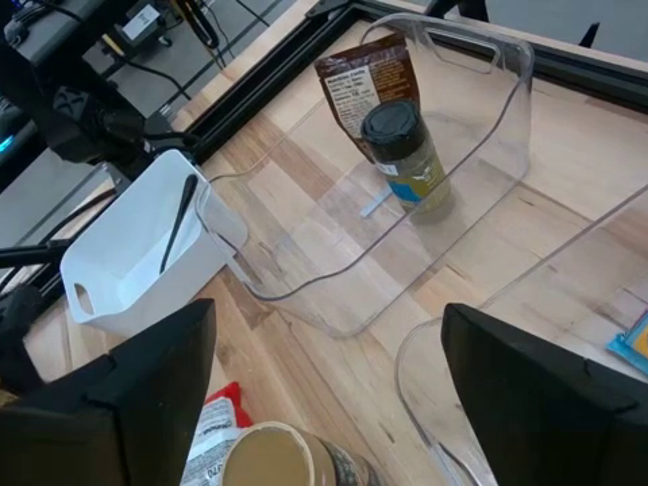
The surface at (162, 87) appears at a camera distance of 245.7cm.
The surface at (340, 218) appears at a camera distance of 44.5cm.
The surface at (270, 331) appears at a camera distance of 41.0cm.
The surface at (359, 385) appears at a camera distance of 34.5cm.
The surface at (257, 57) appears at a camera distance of 70.2cm.
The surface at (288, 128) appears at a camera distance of 56.6cm.
